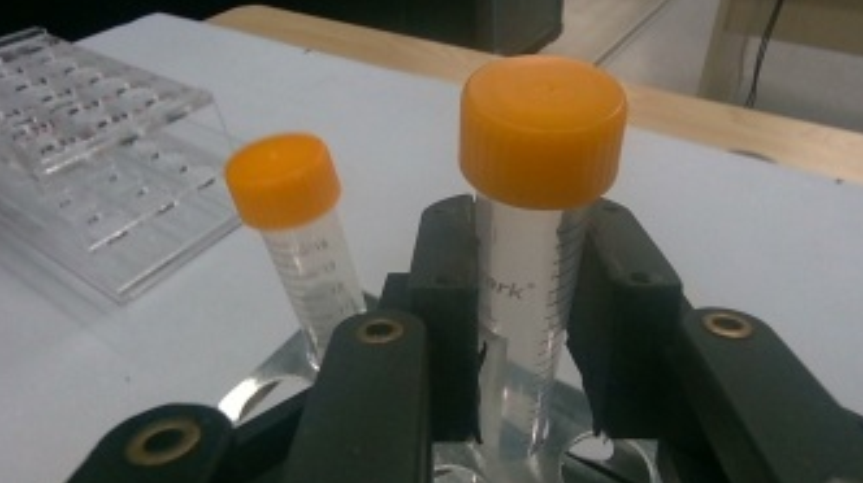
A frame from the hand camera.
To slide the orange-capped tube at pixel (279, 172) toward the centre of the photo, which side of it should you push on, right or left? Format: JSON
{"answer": "left"}
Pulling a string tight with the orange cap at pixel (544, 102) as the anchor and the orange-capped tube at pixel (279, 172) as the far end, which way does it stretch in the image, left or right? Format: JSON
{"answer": "left"}
